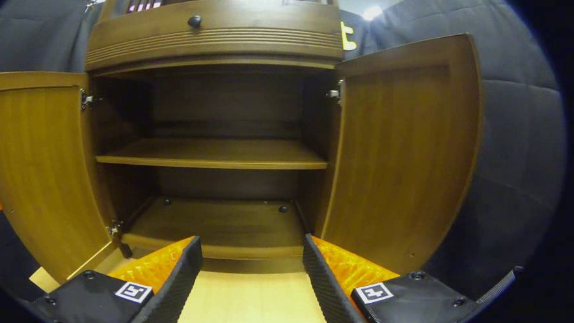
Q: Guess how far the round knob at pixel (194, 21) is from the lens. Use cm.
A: 26.0 cm
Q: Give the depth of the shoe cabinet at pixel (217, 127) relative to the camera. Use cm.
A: 67.8 cm
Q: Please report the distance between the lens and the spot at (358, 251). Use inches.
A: 11.8 in
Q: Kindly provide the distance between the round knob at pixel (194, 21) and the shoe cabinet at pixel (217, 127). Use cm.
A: 45.2 cm
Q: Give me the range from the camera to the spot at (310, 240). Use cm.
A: 13.9 cm
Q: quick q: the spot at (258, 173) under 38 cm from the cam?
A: no
